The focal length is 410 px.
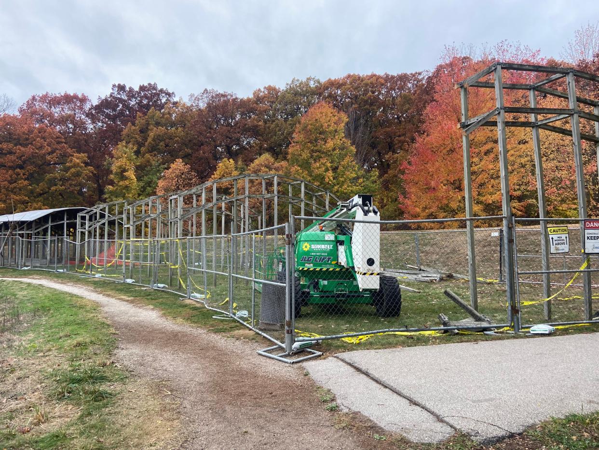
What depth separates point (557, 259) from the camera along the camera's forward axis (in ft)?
51.3

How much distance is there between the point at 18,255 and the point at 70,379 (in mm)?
27249

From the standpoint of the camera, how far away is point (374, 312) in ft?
29.9

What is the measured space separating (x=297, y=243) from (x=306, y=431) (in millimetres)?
6007

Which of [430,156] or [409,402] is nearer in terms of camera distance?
[409,402]

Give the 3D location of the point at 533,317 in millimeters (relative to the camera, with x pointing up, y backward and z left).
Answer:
(-1853, -8094, -4673)

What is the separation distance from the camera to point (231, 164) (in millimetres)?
35219

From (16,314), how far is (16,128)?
1539 inches

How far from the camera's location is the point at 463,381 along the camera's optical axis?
4.40 meters

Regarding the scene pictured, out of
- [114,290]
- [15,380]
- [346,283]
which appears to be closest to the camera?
[15,380]

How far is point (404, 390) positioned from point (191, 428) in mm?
2140

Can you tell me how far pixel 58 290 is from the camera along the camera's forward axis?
586 inches

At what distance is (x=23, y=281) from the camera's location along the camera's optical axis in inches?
714

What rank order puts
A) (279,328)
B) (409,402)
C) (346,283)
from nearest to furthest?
1. (409,402)
2. (279,328)
3. (346,283)

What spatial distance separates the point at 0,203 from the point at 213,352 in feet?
137

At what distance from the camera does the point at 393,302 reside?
8.41 meters

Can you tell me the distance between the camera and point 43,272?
77.1ft

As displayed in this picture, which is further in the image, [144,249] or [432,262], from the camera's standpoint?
[144,249]

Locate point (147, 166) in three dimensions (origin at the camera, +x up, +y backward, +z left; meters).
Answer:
(6.27, -43.38, 16.27)

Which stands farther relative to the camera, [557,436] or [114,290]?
[114,290]

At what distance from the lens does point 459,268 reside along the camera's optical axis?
18.2 meters

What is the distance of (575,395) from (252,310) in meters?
4.97

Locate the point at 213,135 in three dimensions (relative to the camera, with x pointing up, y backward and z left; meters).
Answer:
(10.10, -45.78, 9.66)
